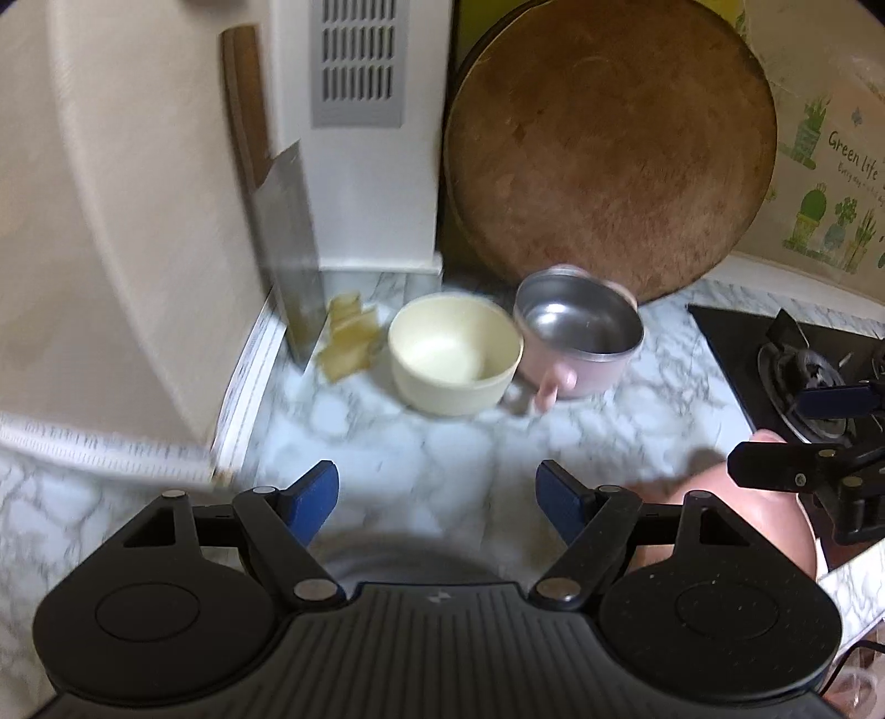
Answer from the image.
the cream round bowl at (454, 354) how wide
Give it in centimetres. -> approximately 11.2 centimetres
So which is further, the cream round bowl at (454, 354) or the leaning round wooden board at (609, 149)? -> the cream round bowl
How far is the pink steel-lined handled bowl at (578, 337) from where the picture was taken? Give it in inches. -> approximately 15.9 inches
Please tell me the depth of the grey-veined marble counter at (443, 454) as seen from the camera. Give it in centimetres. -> approximately 33.3 centimetres
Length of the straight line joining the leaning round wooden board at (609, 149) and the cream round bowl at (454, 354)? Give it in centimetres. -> approximately 25.2 centimetres
